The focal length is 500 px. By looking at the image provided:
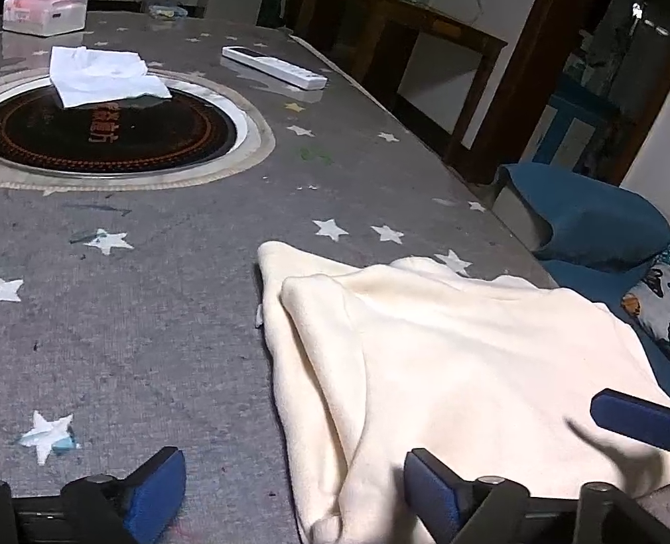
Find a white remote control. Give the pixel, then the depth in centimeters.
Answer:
(272, 65), 61.1 centimeters

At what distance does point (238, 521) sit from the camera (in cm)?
15.4

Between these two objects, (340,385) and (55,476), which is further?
(340,385)

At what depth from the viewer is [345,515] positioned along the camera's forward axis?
0.15 metres

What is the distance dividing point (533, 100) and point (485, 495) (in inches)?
104.14

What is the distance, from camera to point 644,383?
0.27 metres

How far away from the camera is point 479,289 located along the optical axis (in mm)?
287

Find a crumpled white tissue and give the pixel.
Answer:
(103, 73)

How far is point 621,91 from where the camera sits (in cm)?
320.4

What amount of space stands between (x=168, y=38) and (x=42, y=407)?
26.60 inches

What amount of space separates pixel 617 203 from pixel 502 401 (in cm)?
130.6

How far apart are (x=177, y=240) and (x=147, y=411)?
0.12 metres

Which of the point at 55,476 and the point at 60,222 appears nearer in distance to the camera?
the point at 55,476

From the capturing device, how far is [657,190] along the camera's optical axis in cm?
157.5

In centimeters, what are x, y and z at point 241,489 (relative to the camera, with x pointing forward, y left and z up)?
(16.4, 3.4, -7.9)

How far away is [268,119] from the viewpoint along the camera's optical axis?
47.5 centimetres

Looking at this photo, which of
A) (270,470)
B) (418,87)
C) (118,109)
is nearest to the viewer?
(270,470)

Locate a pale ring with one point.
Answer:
[107,134]

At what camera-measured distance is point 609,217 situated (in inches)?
46.29

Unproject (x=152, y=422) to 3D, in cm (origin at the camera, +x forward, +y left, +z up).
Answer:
(17.4, 7.0, -5.7)
